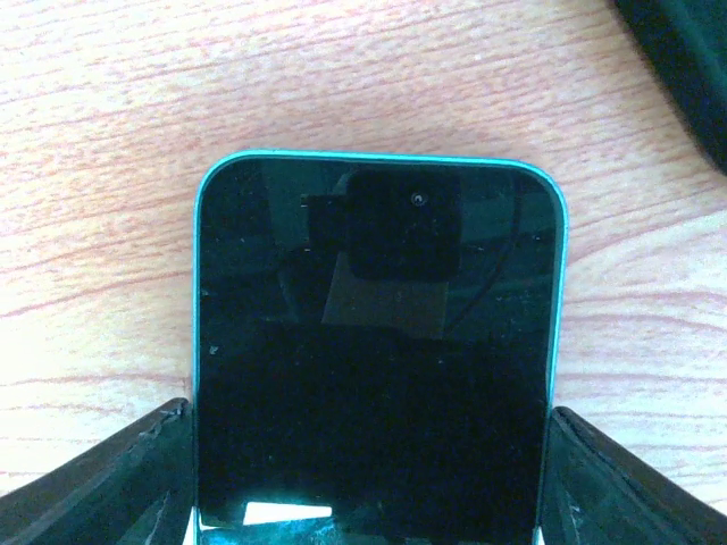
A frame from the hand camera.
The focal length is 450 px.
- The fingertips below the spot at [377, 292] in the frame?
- Yes.
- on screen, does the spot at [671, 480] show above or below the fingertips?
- Below.
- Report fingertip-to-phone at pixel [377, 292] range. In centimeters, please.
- 3.0 centimetres.
